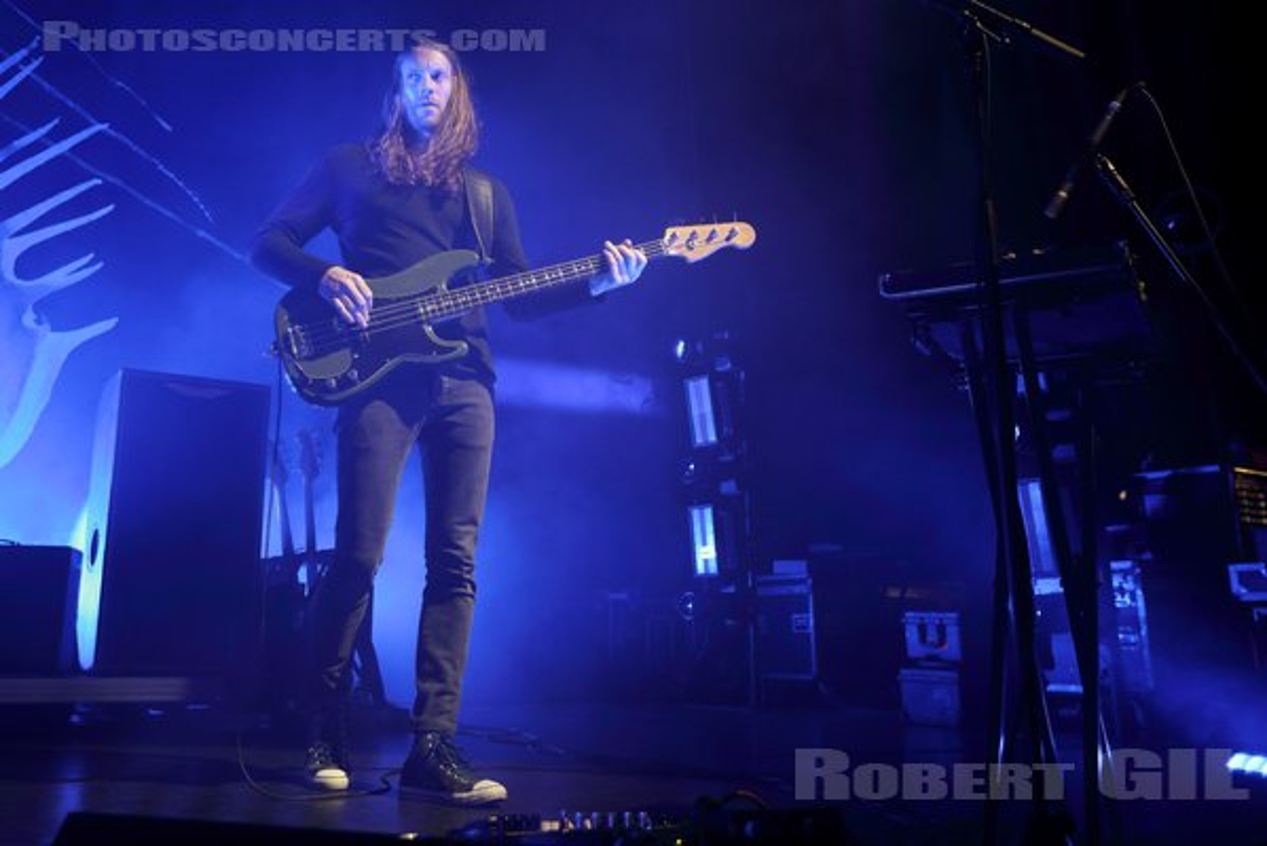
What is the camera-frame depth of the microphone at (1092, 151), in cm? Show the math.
Edge pixels: (1129, 85), (1047, 218)
Physical size across the line of sight ≈ 36.6 cm
Apparent size = √((1129 − 1047)² + (218 − 85)²) = 156 px
Focal length ≈ 970 px
Distance from the camera = focal length × physical size / apparent size = 970 × 36.6 / 156 = 227.6 cm
